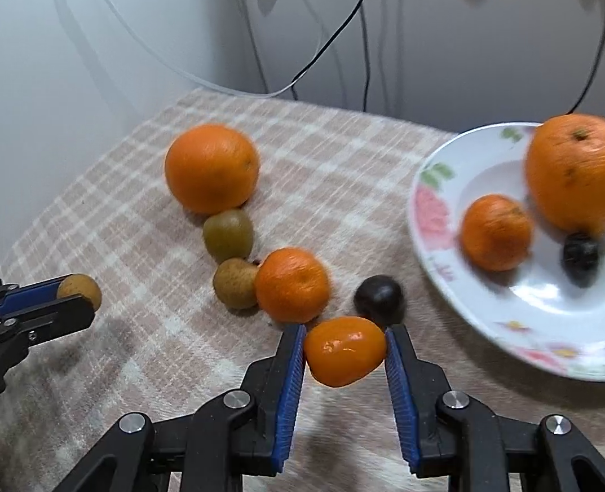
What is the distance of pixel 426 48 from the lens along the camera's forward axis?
0.343 metres

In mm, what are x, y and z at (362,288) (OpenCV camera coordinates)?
(28, 20, 162)

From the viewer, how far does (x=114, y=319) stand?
203mm

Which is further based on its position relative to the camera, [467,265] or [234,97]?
[234,97]

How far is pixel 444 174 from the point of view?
183 millimetres

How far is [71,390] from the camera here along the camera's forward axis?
0.172 m

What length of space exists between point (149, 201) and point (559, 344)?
0.307 meters

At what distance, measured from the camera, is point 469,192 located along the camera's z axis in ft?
0.602

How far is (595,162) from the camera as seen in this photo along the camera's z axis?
12.1 centimetres

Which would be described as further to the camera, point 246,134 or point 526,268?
point 246,134

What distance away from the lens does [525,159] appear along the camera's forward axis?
0.529ft

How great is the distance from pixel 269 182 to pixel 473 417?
221 millimetres

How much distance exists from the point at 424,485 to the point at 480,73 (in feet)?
1.292

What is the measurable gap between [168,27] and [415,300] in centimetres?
46.5

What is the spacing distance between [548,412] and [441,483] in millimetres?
57

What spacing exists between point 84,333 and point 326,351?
187 millimetres

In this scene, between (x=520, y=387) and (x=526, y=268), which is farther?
(x=526, y=268)

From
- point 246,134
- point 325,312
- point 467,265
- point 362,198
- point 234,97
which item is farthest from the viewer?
point 234,97

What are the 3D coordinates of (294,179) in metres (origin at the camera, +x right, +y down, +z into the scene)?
(-0.007, -0.049, 0.254)

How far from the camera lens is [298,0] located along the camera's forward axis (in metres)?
0.395

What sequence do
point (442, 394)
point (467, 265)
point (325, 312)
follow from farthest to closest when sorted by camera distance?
point (325, 312), point (467, 265), point (442, 394)

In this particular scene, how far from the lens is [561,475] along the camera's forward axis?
4.2cm

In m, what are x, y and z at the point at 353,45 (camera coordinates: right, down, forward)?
(0.061, -0.267, 0.404)
